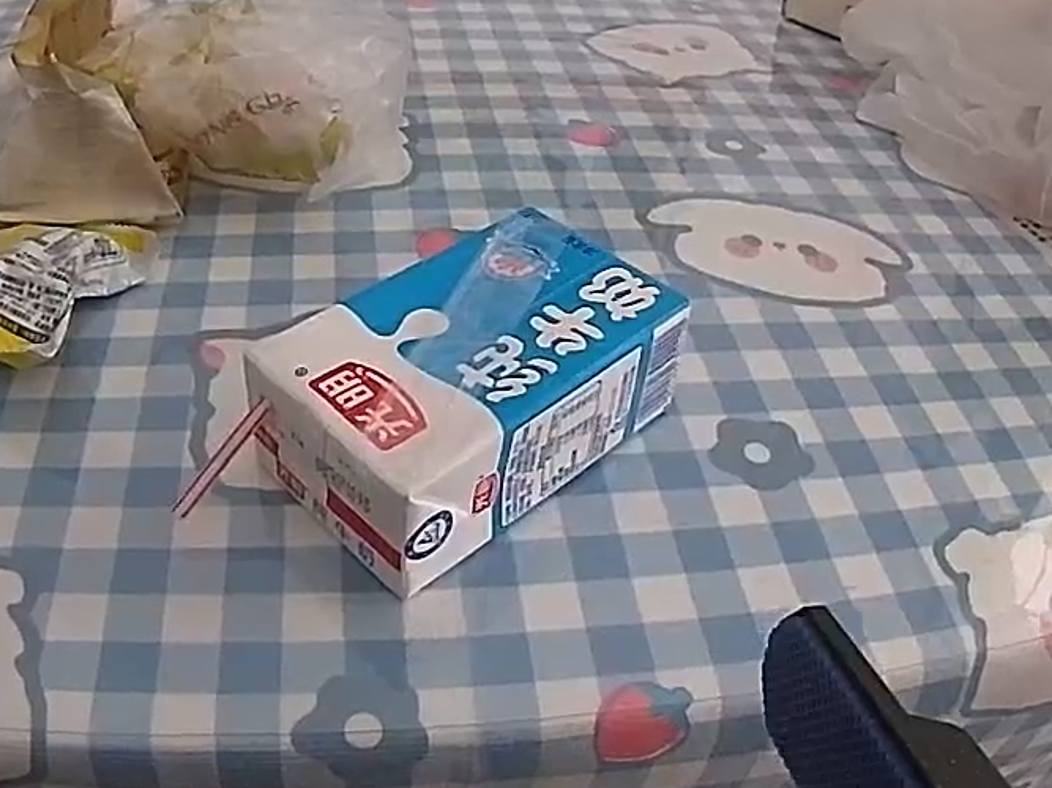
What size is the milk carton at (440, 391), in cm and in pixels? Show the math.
Physical size ≈ 11.3 cm
Endpoints: (295, 497), (621, 260)
Apparent size = sqrt((621 - 295)^2 + (497 - 260)^2) = 403 px
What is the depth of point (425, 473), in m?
0.217
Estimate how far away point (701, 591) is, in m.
0.238
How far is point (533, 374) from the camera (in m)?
0.240
